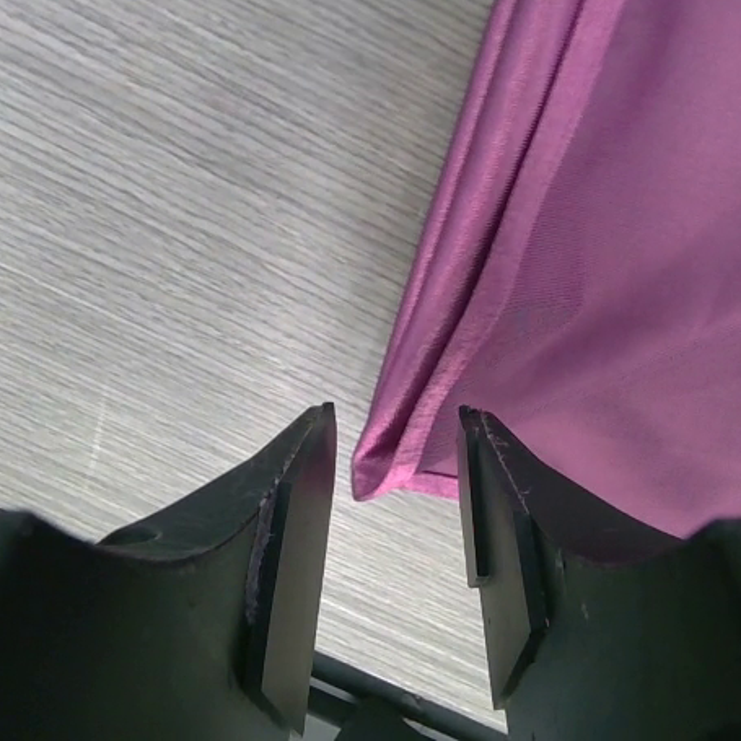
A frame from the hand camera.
**Question:** In this picture, how far from the camera is the fabric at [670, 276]? No need to be exact.
**Answer:** Around 153 millimetres

**Question:** Hey, is the hand aimed at the fabric to within about 51 millimetres? Return a boolean.
**Answer:** False

